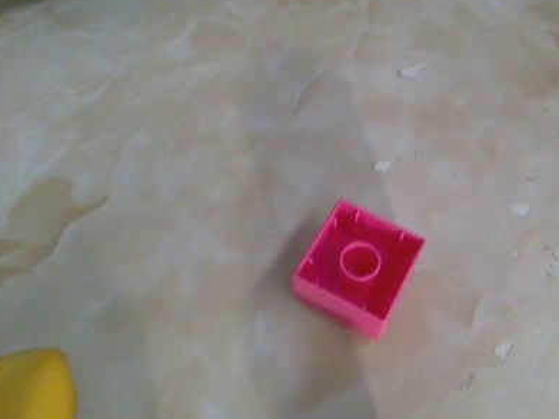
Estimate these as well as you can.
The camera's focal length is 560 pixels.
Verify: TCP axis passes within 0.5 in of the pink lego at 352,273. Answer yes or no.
no
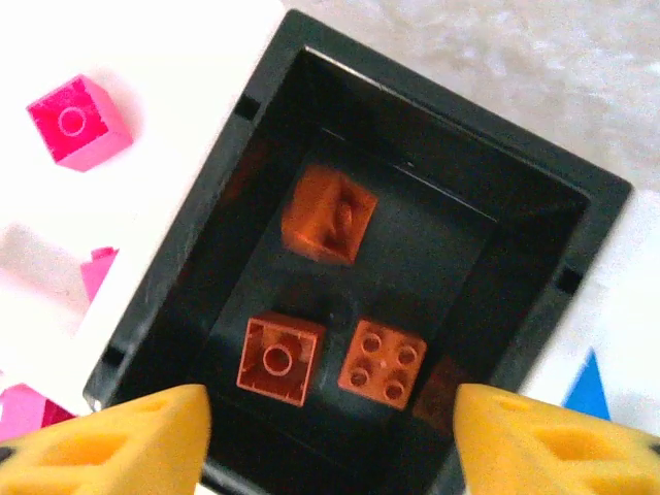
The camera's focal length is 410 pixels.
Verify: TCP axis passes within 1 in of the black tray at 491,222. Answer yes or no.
no
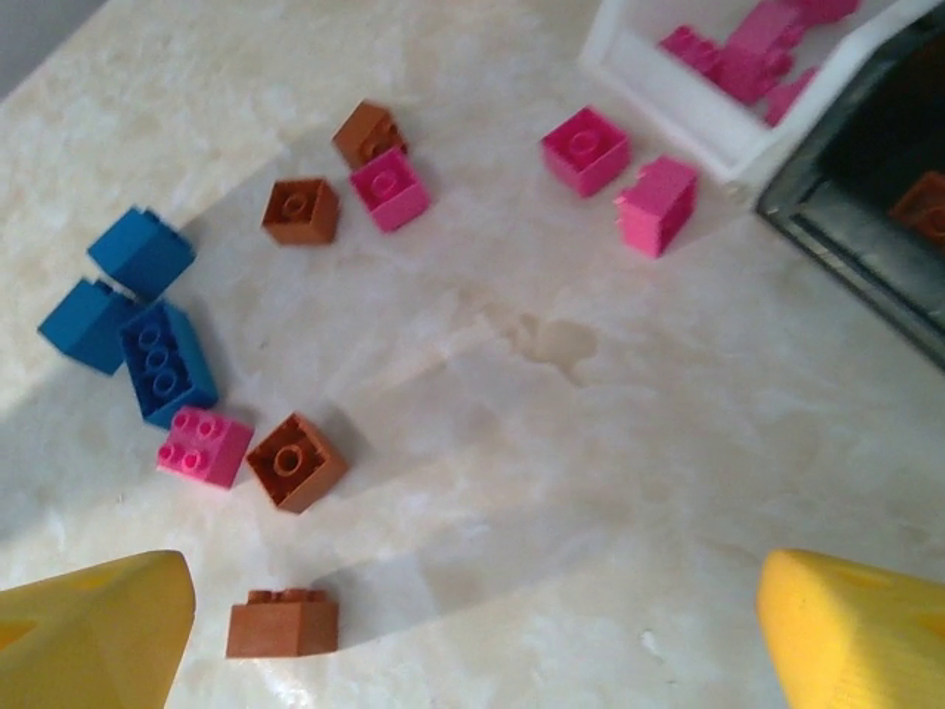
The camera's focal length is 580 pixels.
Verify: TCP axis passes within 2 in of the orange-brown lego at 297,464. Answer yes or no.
no
